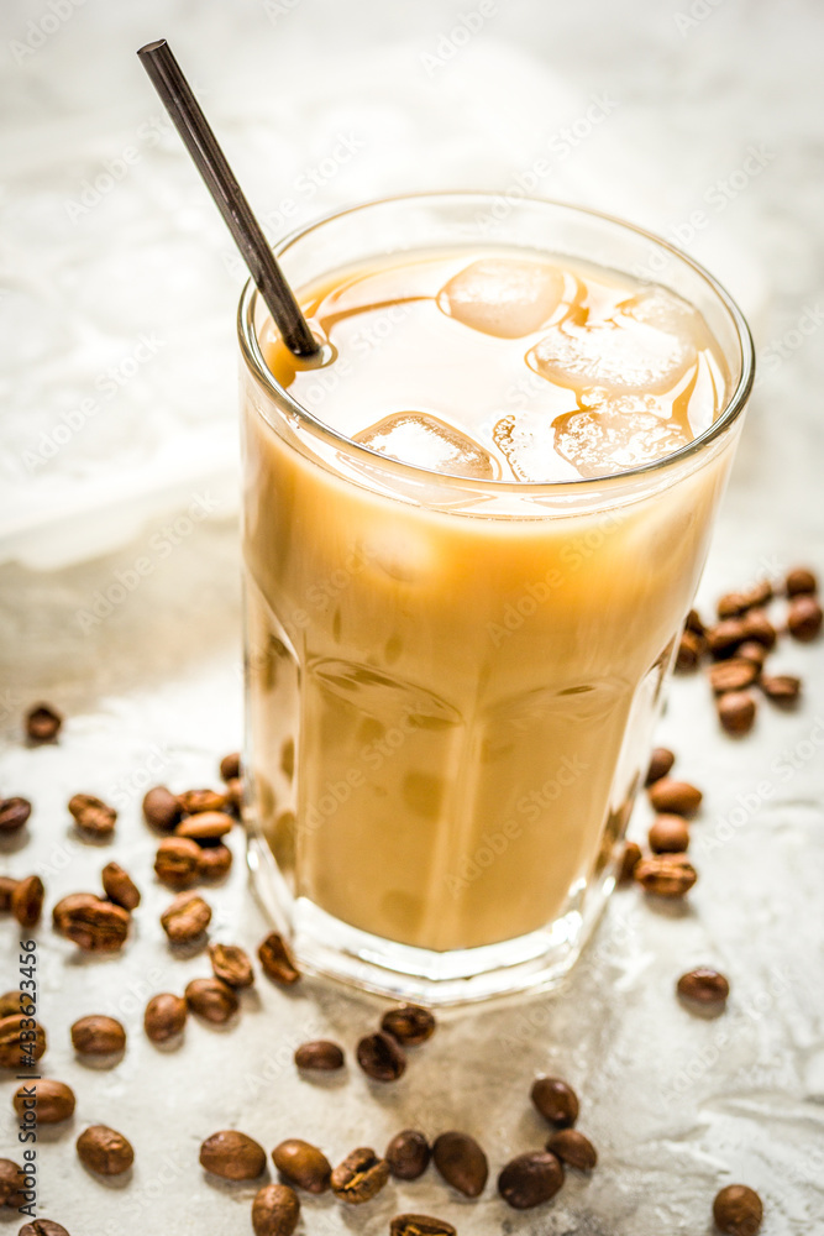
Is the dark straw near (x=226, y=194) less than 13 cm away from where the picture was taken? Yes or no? No
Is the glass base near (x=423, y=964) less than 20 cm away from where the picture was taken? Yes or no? No
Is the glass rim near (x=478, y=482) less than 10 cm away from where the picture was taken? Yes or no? No
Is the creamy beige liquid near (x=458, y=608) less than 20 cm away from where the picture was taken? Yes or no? No
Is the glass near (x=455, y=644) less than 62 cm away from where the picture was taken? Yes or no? Yes
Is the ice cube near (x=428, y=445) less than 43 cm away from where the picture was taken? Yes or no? Yes
